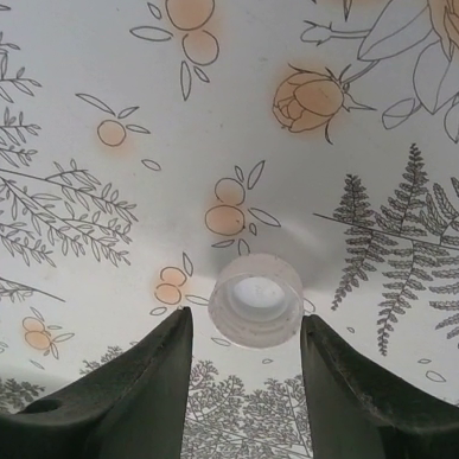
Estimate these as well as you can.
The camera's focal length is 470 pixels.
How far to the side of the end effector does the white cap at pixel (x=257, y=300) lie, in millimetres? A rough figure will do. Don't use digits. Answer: four millimetres right
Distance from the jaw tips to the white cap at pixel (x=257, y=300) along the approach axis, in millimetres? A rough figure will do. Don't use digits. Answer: five millimetres
